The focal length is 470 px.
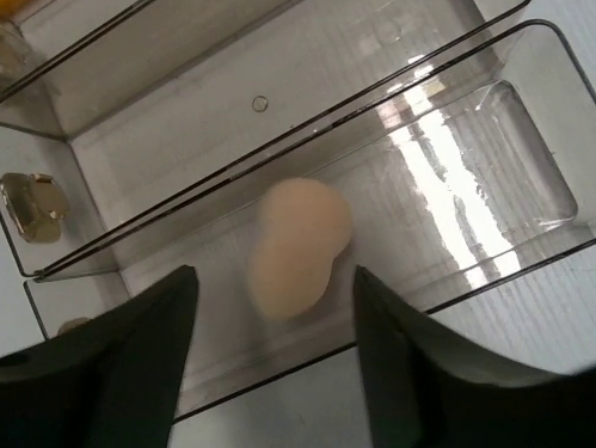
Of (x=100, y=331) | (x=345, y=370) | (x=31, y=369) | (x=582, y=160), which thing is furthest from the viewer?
(x=345, y=370)

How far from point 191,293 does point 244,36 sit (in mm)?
155

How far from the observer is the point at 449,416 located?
6.1 cm

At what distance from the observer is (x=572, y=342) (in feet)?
0.684

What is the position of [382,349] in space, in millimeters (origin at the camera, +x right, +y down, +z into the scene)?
(19, 28, 103)

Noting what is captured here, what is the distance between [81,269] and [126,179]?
59 millimetres

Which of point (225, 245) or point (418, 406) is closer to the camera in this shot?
point (418, 406)

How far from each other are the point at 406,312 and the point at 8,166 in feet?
0.648

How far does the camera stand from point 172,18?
20.7 cm

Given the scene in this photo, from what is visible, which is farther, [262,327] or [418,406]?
[262,327]

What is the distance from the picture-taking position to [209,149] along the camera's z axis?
24.6 cm

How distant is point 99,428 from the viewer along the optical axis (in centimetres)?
7.6

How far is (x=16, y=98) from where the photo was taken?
0.208 metres

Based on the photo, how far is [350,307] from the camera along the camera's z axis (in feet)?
0.752

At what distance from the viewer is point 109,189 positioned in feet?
0.848

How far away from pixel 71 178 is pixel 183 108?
7.2cm

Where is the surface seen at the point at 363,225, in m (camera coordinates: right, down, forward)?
(0.032, 0.001, 0.228)

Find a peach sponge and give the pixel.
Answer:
[296,245]
